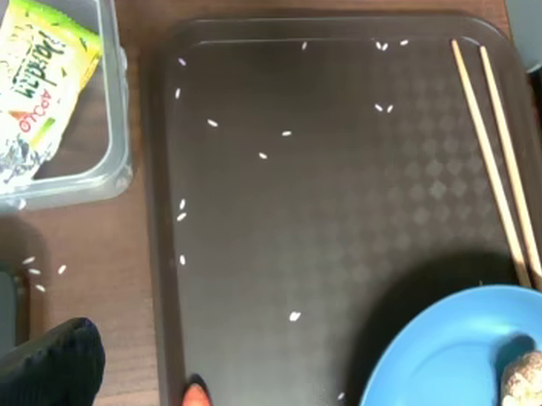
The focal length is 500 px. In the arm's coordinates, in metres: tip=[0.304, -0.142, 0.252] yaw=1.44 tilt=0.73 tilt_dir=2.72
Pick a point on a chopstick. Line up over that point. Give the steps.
Chopstick: pixel (460, 61)
Where the gripper would land: (244, 305)
Offset right in the picture: about 0.165 m
Offset up in the picture: about 0.195 m
Picture right, in the arm's axes = (cos(yaw), sin(yaw)) = (cos(1.44), sin(1.44)) = (0.130, 0.991)
Picture up, in the arm's axes = (-sin(yaw), cos(yaw)) = (-0.991, 0.130)
Move = offset right * picture right + offset up * picture up = 0.165 * (0.130, 0.991) + 0.195 * (-0.991, 0.130) = (-0.172, 0.189) m
Goal = tip + move = (0.304, -0.142) + (-0.172, 0.189) = (0.132, 0.047) m
Distance to move = sqrt((-0.172)^2 + 0.189^2) = 0.256 m
Lined up before the move (within 0.02 m)? 0.256 >= 0.02, so no
